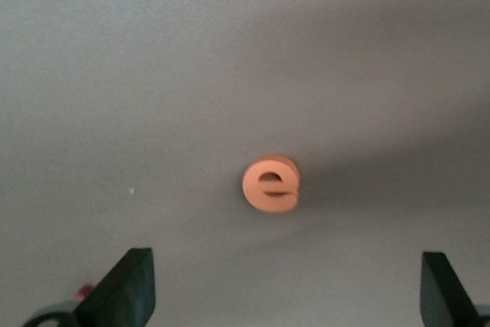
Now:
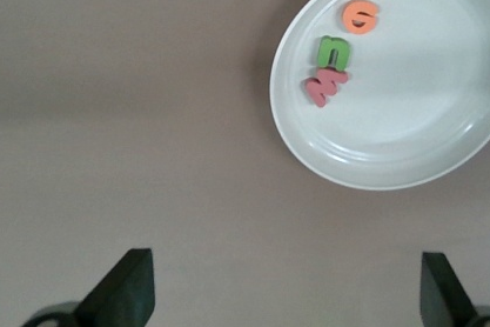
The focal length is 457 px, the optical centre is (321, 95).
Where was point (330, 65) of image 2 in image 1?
out of view
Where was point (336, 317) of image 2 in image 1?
out of view
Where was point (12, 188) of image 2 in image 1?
[268, 321]
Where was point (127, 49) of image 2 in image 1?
[434, 19]
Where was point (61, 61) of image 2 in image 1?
[329, 71]
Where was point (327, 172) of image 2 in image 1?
out of view
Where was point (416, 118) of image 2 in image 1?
out of view
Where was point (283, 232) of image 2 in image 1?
out of view
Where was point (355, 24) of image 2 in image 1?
out of view
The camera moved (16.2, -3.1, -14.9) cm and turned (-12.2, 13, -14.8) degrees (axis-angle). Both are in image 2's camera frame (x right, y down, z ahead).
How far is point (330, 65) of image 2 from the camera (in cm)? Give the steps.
In image 1: out of view, so can't triangulate
Estimated depth ≈ 35.4 cm
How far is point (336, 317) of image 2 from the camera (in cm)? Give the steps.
In image 1: out of view, so can't triangulate
Estimated depth ≈ 51.0 cm
